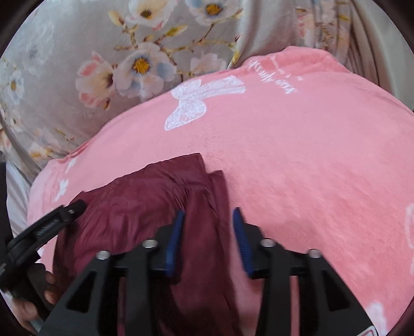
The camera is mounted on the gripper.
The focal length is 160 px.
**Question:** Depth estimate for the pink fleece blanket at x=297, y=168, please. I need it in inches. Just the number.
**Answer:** 6.1

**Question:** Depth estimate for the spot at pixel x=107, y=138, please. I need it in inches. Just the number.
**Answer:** 17.8

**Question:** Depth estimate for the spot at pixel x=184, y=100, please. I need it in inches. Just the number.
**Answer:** 16.6

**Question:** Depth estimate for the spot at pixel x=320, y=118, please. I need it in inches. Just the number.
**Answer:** 7.6

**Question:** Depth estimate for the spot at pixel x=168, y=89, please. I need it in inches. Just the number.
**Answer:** 20.5

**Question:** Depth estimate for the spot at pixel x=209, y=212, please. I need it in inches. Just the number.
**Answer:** 5.7

